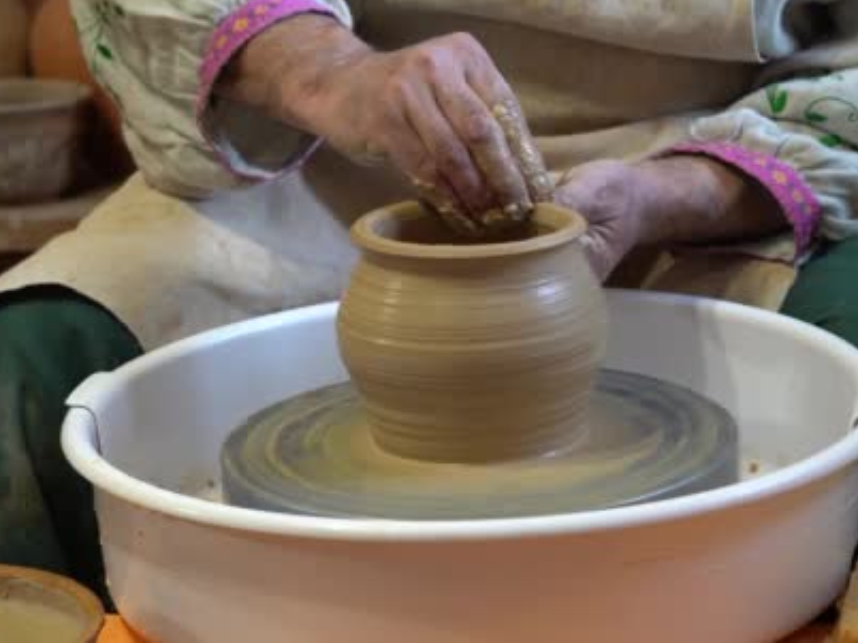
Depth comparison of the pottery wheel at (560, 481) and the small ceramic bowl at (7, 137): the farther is the small ceramic bowl.
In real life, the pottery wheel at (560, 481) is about 29 cm long.
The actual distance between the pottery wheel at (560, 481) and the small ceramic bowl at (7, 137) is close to 100 cm.
